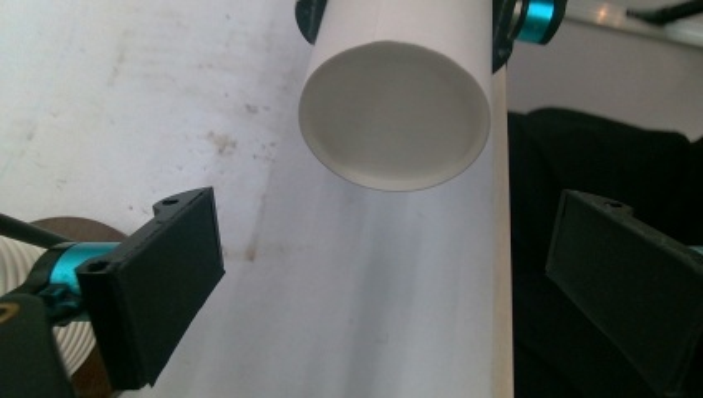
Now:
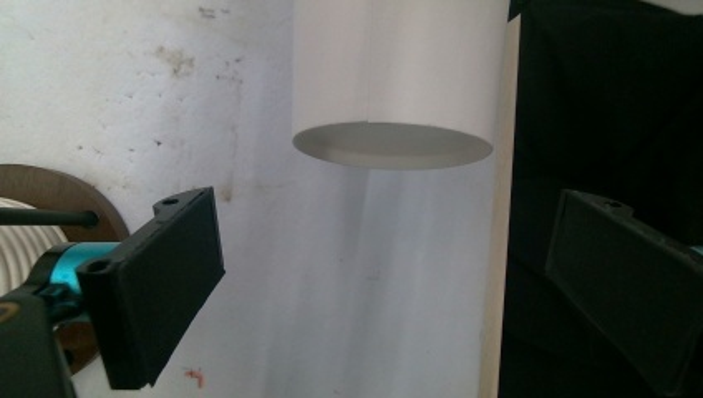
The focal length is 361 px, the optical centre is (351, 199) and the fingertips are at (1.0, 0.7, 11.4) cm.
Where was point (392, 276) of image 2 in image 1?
[400, 338]
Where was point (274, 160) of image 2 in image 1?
[296, 225]
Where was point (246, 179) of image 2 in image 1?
[269, 241]
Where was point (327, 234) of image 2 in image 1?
[340, 295]
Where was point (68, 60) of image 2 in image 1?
[137, 139]
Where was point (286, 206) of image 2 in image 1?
[303, 267]
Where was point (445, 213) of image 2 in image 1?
[450, 280]
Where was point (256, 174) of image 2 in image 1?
[279, 237]
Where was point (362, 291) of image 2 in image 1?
[371, 352]
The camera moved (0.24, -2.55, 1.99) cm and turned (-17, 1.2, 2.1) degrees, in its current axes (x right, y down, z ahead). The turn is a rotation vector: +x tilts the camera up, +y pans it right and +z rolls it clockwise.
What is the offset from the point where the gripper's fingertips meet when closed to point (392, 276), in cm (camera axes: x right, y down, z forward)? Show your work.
In image 1: (400, 338)
Lens distortion: small
Without the rotation = (400, 338) rotated by (17, -1.2, -2.1) degrees = (392, 223)
Parallax in y = 223 − 276 = -53 px
Pixels from centre = 223 − 199 = 24 px
Depth = (focal length × move down − pixels from centre × move ahead) / parallax = (361 × (-2.55) − 24 × 1.99) / (-53) = (-920.55 − 47.76) / (-53) = -968.31 / (-53) = 18.3 cm
Right of the camera = (x − centre x) × depth / focal length = (392 − 351) × 18.3 / 361 = 2.1 cm
Down from the camera = (y − centre y) × depth / focal length = (276 − 199) × 18.3 / 361 = 3.9 cm
Offset = (right, down, depth) − fingertips = (2.1, 3.9, 18.3) − (1.0, 0.7, 11.4) = (1.1, 3.2, 6.9) cm
Between the fingers? no
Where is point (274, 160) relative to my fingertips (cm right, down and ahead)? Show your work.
In image 1: (296, 225)
Lens distortion: small
Without the rotation = (296, 225) rotated by (17, -1.2, -2.1) degrees = (286, 119)
Parallax in y = 119 − 160 = -41 px
Pixels from centre = 119 − 199 = -80 px
Depth = (focal length × move down − pixels from centre × move ahead) / parallax = (361 × (-2.55) − (-80) × 1.99) / (-41) = (-920.55 − (-159.2)) / (-41) = -761.35 / (-41) = 18.6 cm
Right of the camera = (x − centre x) × depth / focal length = (274 − 351) × 18.6 / 361 = -4.0 cm
Down from the camera = (y − centre y) × depth / focal length = (160 − 199) × 18.6 / 361 = -2.0 cm
Offset = (right, down, depth) − fingertips = (-4.0, -2.0, 18.6) − (1.0, 0.7, 11.4) = (-5.0, -2.7, 7.2) cm
Between the fingers? no
